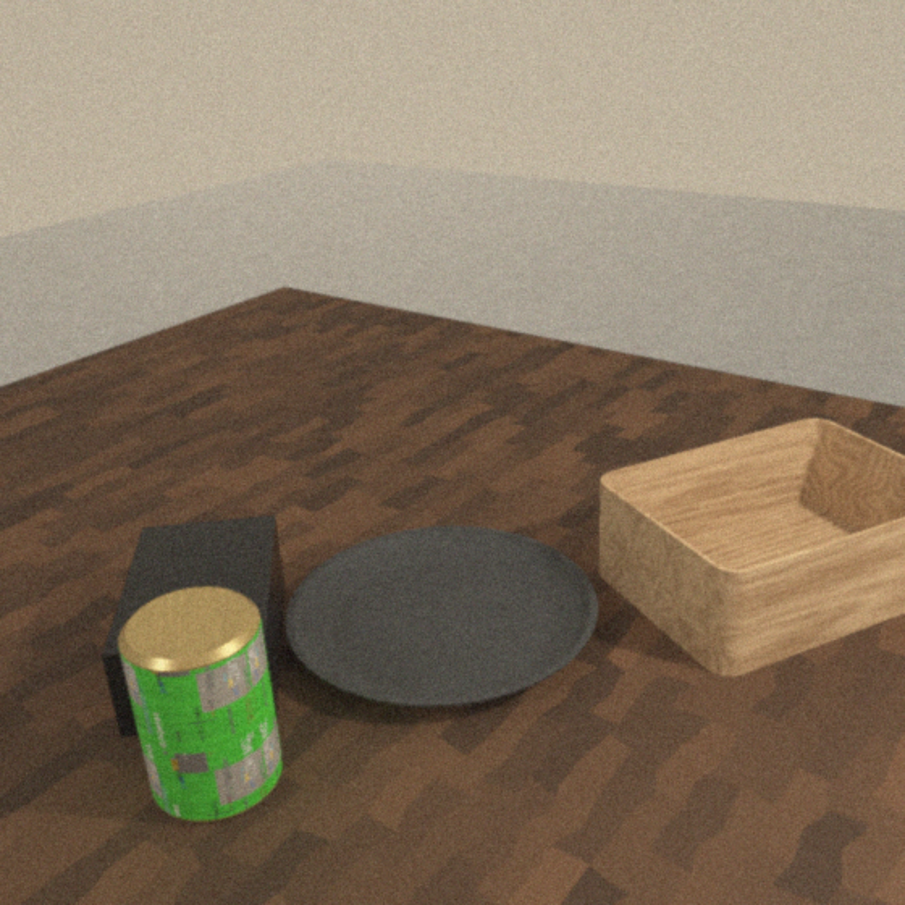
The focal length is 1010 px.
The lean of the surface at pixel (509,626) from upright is 90°.
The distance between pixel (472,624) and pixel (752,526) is 25.8cm.
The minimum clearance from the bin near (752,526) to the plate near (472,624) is 2.3cm.
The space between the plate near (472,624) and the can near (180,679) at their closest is 4.6cm.
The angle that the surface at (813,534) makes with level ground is 0°.
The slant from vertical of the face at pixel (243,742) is 0°.
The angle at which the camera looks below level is 26°.
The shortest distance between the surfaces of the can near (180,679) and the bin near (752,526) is 27.0cm.
